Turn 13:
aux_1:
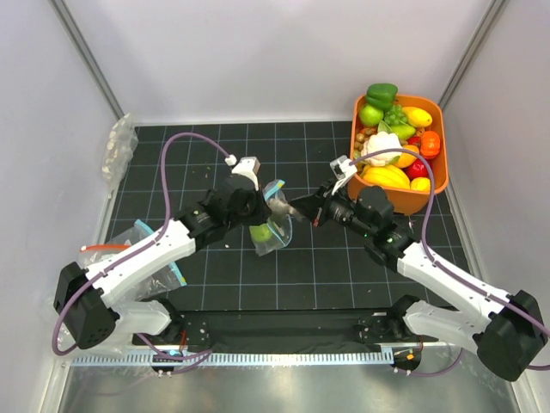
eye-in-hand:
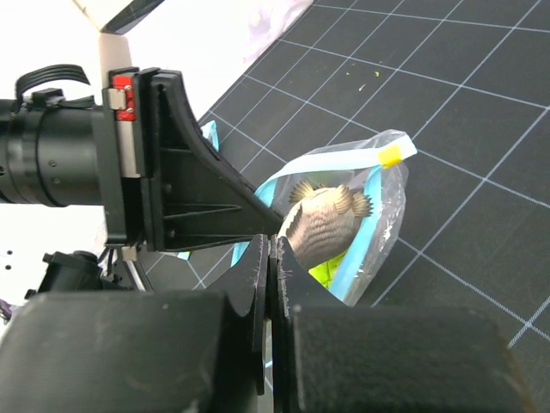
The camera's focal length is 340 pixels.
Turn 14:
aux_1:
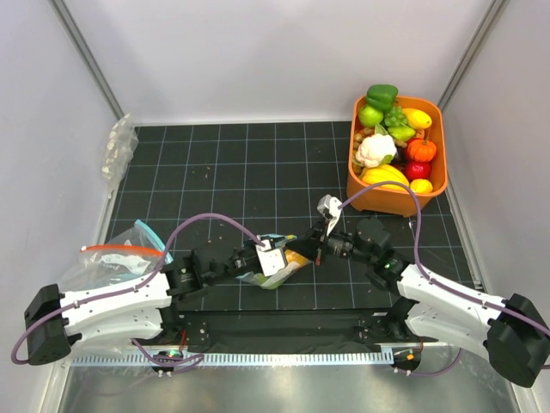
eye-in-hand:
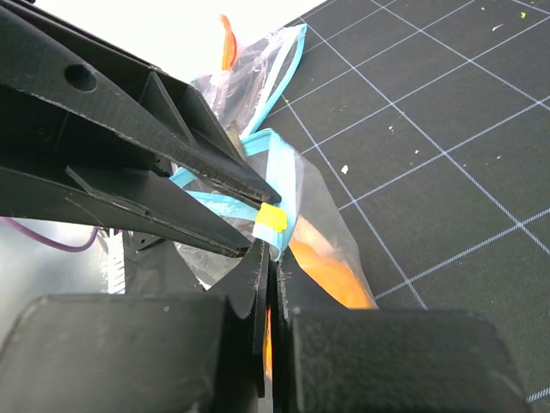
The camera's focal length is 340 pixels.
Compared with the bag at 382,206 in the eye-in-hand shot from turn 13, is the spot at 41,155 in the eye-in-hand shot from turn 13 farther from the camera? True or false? false
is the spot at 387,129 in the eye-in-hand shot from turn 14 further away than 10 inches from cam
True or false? true
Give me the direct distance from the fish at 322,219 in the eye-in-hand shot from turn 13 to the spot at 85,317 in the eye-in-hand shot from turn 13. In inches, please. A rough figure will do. 7
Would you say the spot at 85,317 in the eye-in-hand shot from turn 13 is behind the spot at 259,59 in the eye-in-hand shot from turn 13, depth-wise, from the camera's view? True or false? false
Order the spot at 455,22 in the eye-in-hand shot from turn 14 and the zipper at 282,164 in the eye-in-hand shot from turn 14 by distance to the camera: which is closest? zipper at 282,164 in the eye-in-hand shot from turn 14
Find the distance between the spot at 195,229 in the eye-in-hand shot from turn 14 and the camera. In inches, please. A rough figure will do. 5
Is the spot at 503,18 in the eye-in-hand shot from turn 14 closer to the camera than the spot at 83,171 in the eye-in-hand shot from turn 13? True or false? false
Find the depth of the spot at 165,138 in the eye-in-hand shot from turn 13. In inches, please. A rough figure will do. 7
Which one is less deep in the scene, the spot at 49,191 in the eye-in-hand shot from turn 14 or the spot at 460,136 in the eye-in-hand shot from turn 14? spot at 49,191 in the eye-in-hand shot from turn 14
